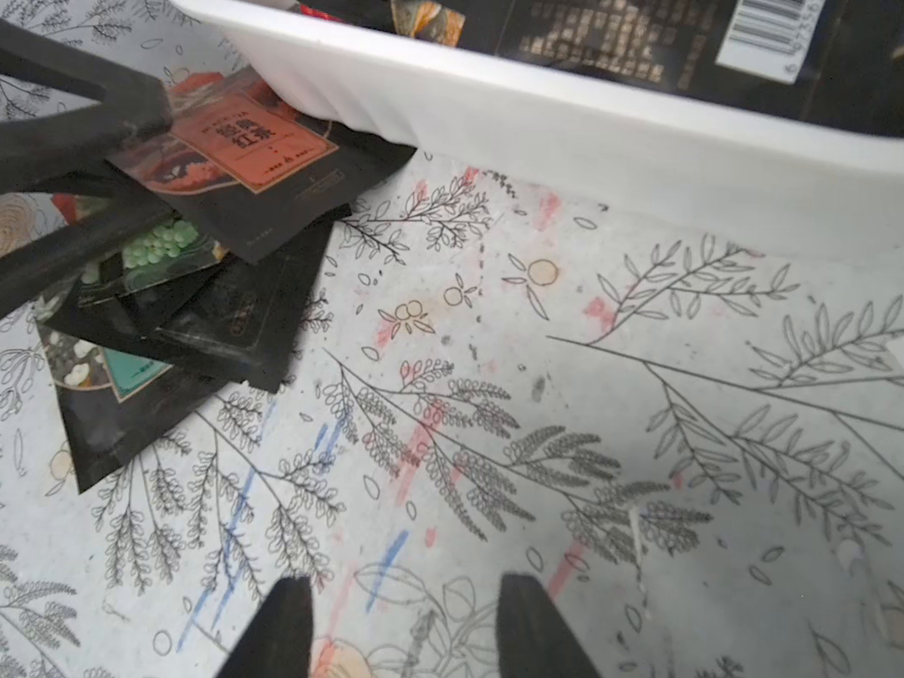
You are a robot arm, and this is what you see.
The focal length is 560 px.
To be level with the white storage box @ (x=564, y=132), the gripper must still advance 6.5 cm.
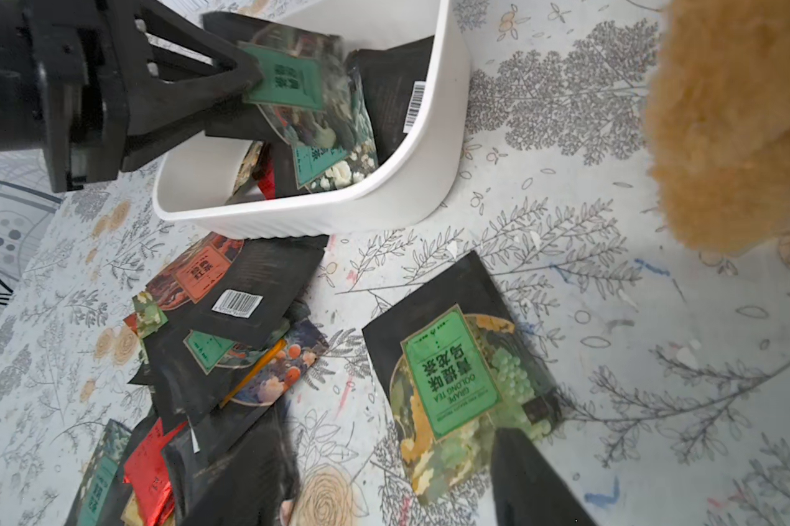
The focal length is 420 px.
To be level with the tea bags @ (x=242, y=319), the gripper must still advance 14.7 cm.
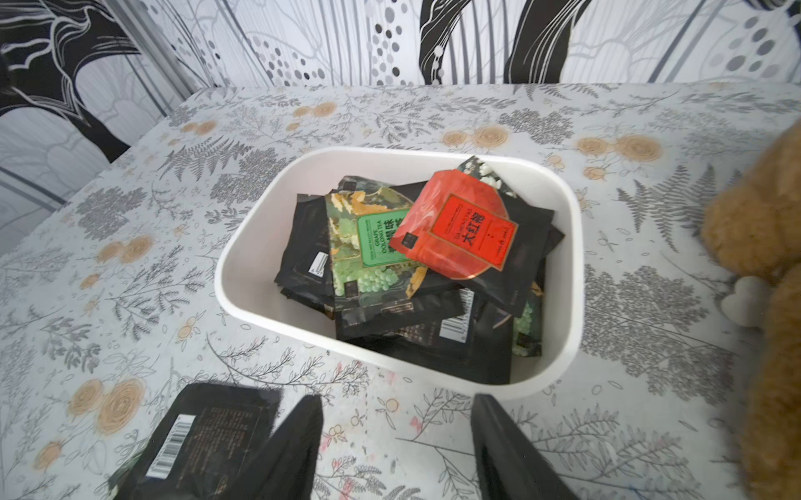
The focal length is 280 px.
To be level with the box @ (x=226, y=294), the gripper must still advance 9.9 cm.
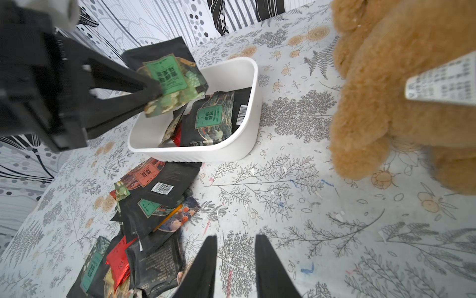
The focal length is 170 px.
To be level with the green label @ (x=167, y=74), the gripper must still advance 15.8 cm.
